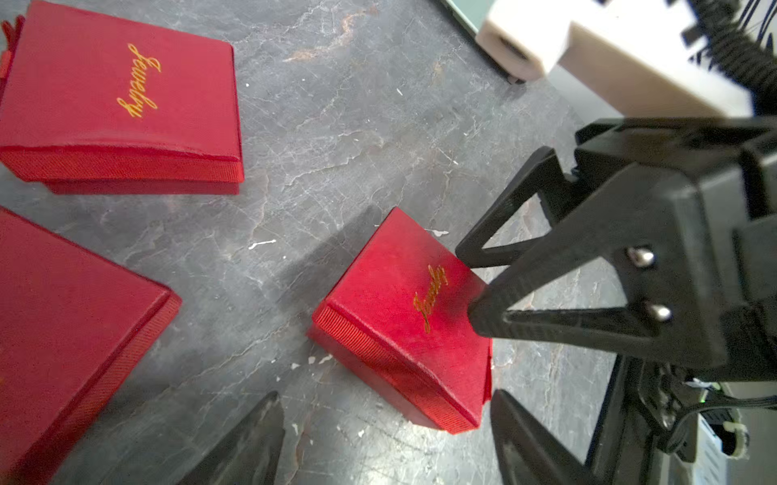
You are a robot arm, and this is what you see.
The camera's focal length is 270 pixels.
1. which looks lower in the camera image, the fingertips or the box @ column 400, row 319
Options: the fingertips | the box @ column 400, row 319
the fingertips
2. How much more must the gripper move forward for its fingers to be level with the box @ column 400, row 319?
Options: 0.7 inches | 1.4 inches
1.4 inches
